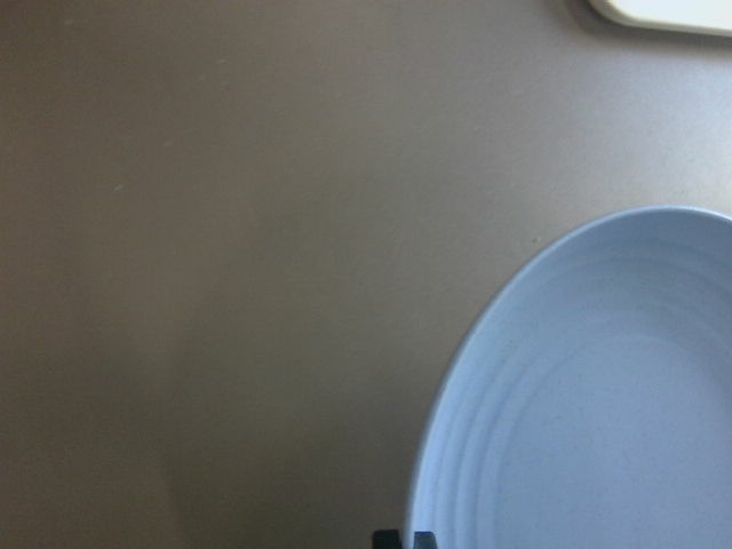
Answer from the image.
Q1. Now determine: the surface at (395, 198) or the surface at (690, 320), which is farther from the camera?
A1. As for the surface at (395, 198) and the surface at (690, 320), the farther away is the surface at (395, 198).

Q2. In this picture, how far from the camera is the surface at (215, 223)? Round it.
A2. From where the picture was taken, the surface at (215, 223) is about 22 cm away.

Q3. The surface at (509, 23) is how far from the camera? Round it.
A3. In this image, the depth of the surface at (509, 23) is roughly 29 cm.

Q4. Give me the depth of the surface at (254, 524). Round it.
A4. By my estimate, the surface at (254, 524) is 21 cm from the camera.

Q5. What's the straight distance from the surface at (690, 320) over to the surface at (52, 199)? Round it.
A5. A string stretched from the surface at (690, 320) to the surface at (52, 199) would measure 25 cm.

